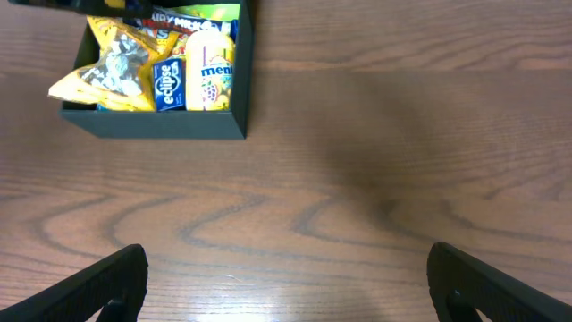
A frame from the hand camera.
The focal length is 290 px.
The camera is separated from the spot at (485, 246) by 322 millimeters.
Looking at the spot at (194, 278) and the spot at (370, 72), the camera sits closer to the spot at (194, 278).
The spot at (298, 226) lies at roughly 340 millimeters from the camera.
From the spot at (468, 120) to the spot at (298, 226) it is 257 millimeters.
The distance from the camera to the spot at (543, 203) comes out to 333 millimeters.
